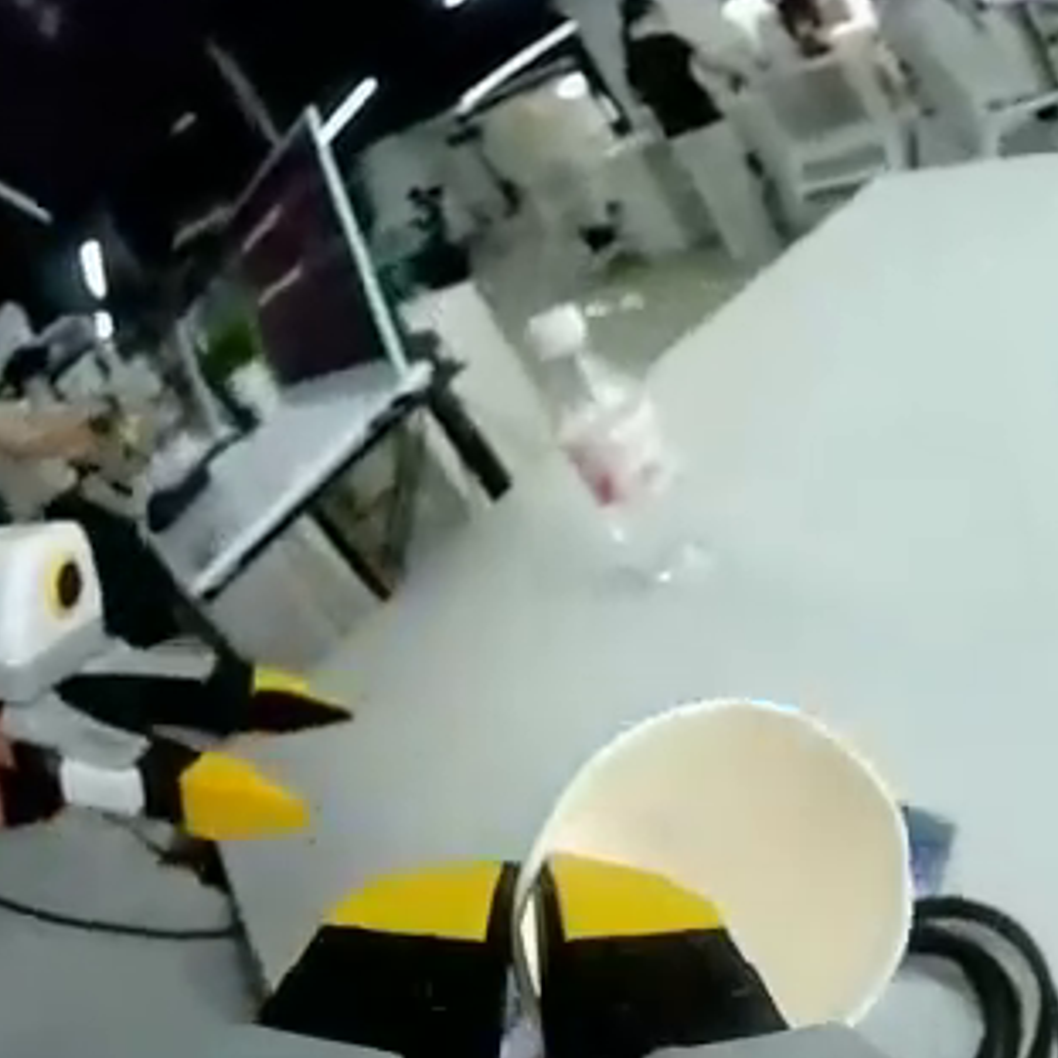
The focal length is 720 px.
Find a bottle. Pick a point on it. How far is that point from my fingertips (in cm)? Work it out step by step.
Where the fingertips would meet: at (565, 806), depth ~ 12.8 cm
Bottle: at (603, 413), depth ~ 38.9 cm
Ahead = object depth - fingertip depth = 38.9 - 12.8 = 26.1 cm
Right of the fingertips ~ 4.2 cm
Down from the fingertips ~ -11.0 cm
Total distance = sqrt(ahead**2 + right**2 + down**2) = sqrt(26.1**2 + 4.2**2 + (-11.0)**2) = 28.6 cm
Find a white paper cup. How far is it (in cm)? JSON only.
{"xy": [739, 801], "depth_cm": 11.7}
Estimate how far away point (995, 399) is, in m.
0.39
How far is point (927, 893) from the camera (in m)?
0.19
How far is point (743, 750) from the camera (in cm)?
11.9
